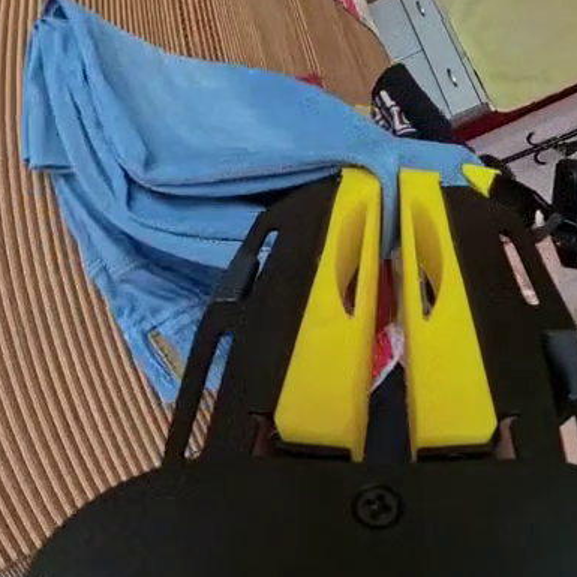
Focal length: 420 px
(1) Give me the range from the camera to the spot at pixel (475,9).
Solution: 210.1cm
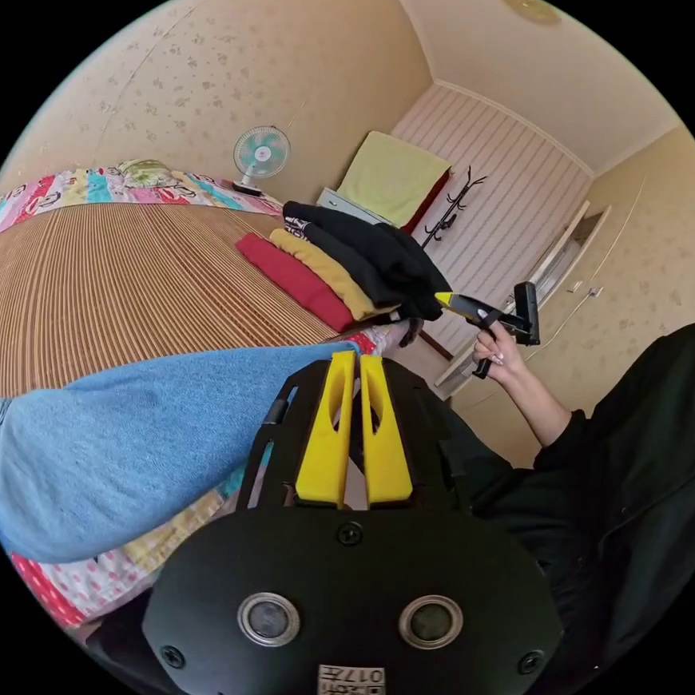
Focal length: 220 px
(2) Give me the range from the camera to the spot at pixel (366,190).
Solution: 227.8cm
